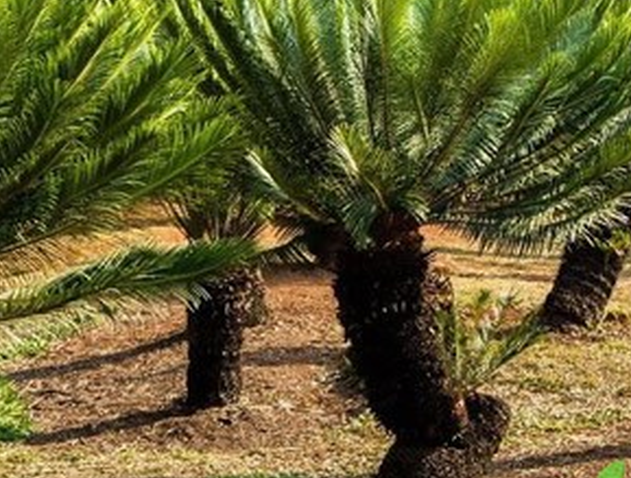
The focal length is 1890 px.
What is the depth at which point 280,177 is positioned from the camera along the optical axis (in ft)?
32.3

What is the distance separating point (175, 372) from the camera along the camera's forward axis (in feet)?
50.2

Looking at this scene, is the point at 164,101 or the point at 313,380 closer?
the point at 164,101

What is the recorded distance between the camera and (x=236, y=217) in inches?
544

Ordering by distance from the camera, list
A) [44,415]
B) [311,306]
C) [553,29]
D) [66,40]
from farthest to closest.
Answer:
1. [311,306]
2. [44,415]
3. [553,29]
4. [66,40]

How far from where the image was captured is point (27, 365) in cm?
1606

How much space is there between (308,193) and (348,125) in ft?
1.55

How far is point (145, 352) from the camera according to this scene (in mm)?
16069

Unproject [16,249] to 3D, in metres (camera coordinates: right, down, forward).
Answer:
(-1.19, 0.04, 7.49)

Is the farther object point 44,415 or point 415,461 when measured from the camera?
point 44,415

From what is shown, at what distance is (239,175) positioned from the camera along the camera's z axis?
32.5 feet

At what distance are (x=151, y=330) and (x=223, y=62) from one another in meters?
6.94

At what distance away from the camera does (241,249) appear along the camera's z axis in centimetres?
751

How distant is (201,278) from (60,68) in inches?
41.9

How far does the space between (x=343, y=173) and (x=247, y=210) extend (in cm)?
352

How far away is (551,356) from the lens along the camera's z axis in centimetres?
1510

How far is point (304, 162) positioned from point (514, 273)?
9415mm

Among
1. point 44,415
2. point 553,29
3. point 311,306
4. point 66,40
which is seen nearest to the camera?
point 66,40

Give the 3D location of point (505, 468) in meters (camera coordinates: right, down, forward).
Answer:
(1.17, 1.42, 11.71)

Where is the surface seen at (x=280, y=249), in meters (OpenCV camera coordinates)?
(-0.19, 0.06, 10.52)

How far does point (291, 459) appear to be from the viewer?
12.6 meters

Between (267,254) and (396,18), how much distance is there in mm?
1606

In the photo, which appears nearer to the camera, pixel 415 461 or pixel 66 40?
pixel 66 40
